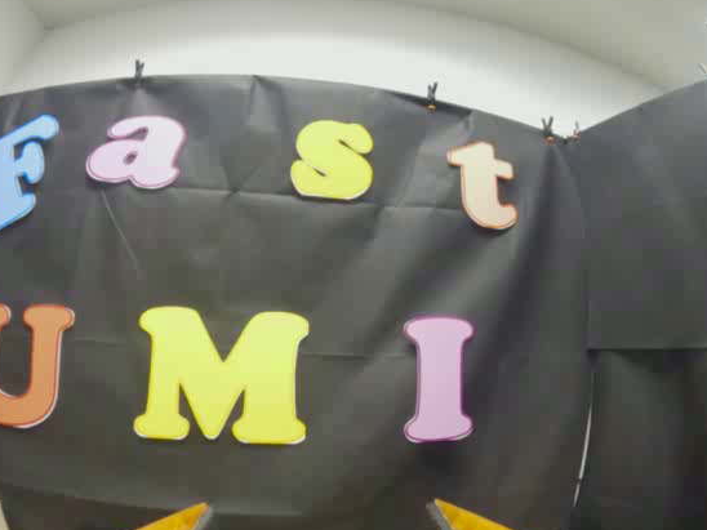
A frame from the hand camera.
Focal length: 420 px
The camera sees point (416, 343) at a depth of 86.7 cm.
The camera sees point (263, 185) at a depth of 92.1 cm.
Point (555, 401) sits 87.7 cm from the camera.
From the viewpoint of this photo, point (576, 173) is 112.1 cm away.
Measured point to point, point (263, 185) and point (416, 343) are 52.6 cm apart.
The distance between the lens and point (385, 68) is 111.7 cm.
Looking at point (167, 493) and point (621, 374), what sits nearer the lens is point (167, 493).
